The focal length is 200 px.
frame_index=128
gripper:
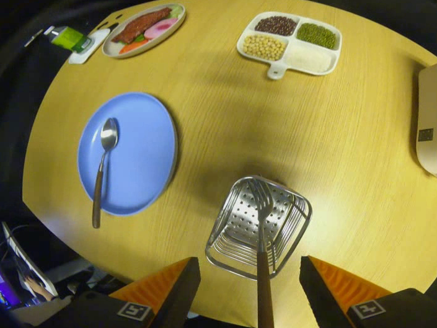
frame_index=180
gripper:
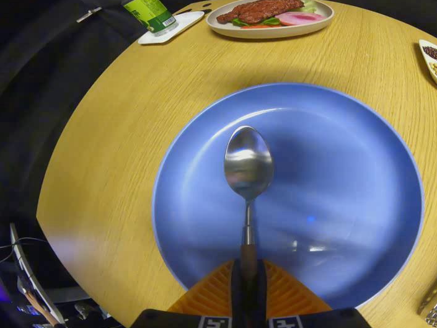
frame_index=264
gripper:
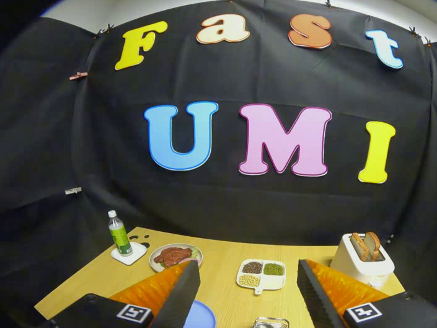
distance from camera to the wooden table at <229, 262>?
678 millimeters, roughly.
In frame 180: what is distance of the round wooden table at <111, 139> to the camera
About 254 millimeters from the camera.
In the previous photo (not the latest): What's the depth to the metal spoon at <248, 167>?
Depth: 149 millimeters.
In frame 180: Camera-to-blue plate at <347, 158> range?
About 134 millimeters from the camera.
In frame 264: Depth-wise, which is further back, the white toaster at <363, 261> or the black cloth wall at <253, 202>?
The black cloth wall is further away.
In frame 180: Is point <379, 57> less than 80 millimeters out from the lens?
no
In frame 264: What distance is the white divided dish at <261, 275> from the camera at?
Estimated at 564 millimeters.
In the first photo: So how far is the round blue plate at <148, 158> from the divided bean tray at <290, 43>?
Close to 301 millimeters.
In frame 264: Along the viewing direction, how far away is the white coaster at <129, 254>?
705 millimeters, roughly.
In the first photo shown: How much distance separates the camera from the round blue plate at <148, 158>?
298 millimeters or so.
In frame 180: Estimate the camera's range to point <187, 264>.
I'd estimate 141 millimeters.
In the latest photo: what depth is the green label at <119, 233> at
693 millimeters.
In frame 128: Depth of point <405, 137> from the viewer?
Point <405, 137> sits about 215 millimeters away.
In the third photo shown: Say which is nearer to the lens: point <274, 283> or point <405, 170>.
The nearer one is point <274, 283>.
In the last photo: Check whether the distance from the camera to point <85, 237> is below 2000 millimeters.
yes
